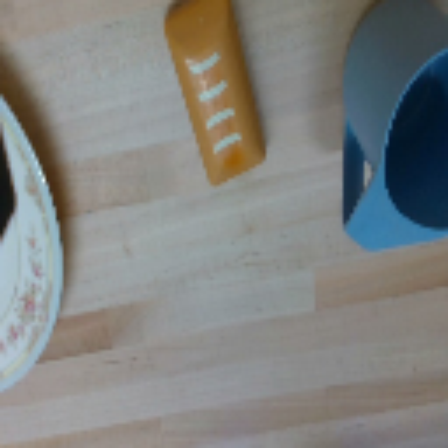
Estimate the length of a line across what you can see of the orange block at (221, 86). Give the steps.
True size: about 4.0 cm
Opposite edges: (188, 95), (245, 80)
Size in pixels = sqrt((245 - 188)^2 + (95 - 80)^2) = 59 px
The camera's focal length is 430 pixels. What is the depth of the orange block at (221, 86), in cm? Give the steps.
Depth = focal length * true size / size in pixels = 430 * 4.0 / 59 = 29.2 cm
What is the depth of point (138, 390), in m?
0.421
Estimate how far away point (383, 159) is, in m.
0.238
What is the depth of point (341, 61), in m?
0.312
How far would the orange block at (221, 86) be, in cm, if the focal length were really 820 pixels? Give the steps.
Depth = focal length * true size / size in pixels = 820 * 4.0 / 59 = 55.6 cm
